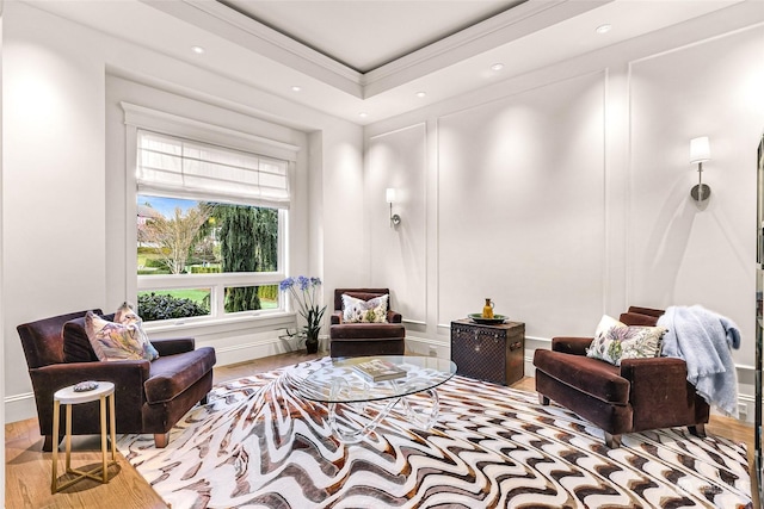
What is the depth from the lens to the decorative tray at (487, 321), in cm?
410.5
